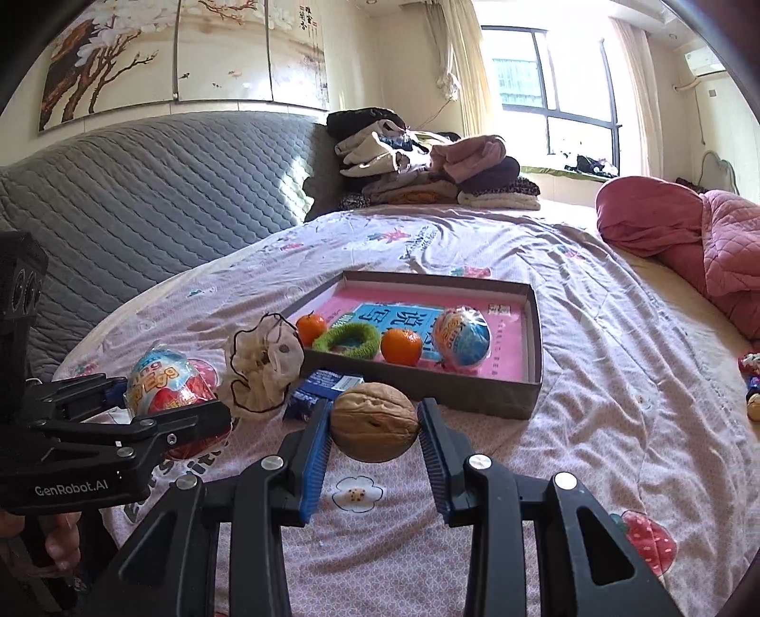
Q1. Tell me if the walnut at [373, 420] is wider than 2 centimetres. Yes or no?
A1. Yes.

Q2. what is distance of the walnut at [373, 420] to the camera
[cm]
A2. Approx. 10.0 centimetres.

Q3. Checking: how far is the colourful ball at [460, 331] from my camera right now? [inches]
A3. Approx. 9.6 inches.

